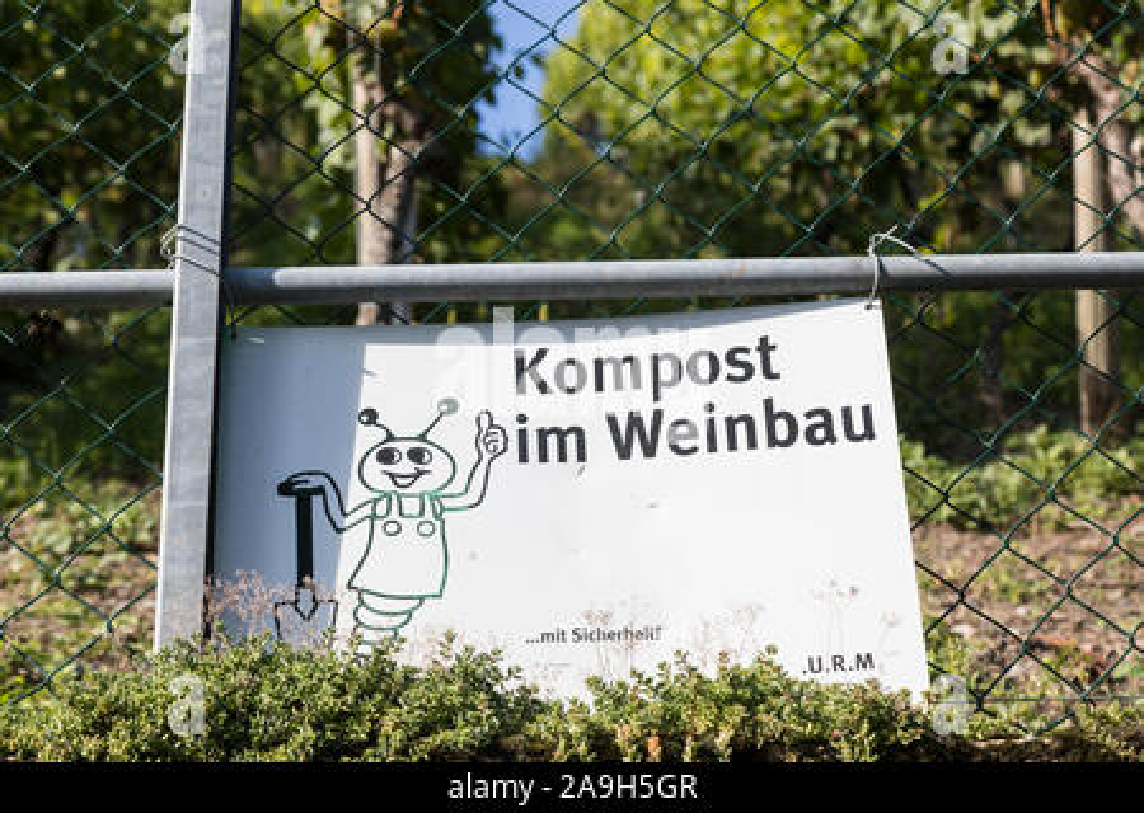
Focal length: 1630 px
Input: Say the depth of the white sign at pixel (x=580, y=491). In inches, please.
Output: Approx. 75.7 in
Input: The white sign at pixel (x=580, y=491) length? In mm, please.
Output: Approx. 810 mm
